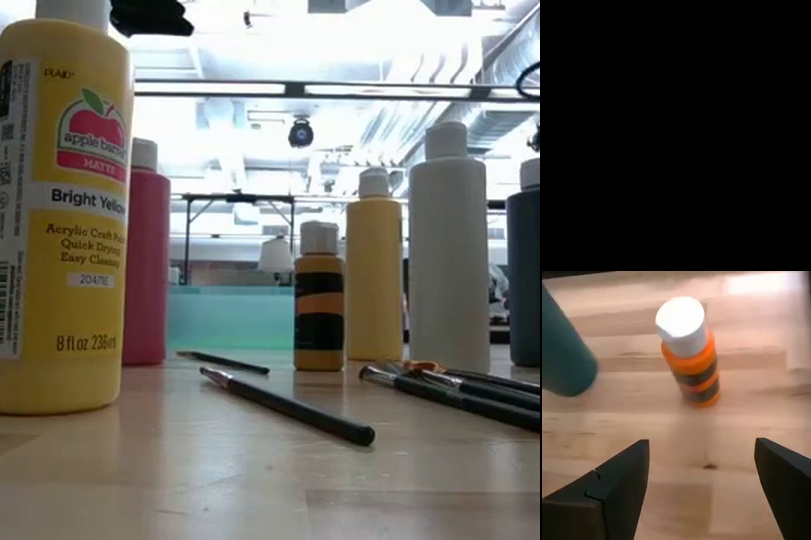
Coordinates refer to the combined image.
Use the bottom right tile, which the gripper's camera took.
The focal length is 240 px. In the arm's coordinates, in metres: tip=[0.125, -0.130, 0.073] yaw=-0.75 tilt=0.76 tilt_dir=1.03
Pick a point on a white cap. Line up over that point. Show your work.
White cap: pixel (690, 349)
Where the gripper would land: (719, 471)
Gap right in the picture ≈ -0.008 m
Gap up in the picture ≈ 0.057 m
Picture right, in the arm's axes = (cos(yaw), sin(yaw)) = (cos(-0.75), sin(-0.75)) = (0.732, -0.682)
Picture up, in the arm's axes = (-sin(yaw), cos(yaw)) = (0.682, 0.732)
Move = gap right × picture right + gap up × picture up = -0.008 × (0.732, -0.682) + 0.057 × (0.682, 0.732) = (0.033, 0.047) m
Target = tip + move = (0.125, -0.130) + (0.033, 0.047) = (0.158, -0.083) m
Length of the move = √(0.033² + 0.047²) = 0.057 m
Lined up to begin with (within 0.02 m)? 0.057 ≥ 0.02, so no
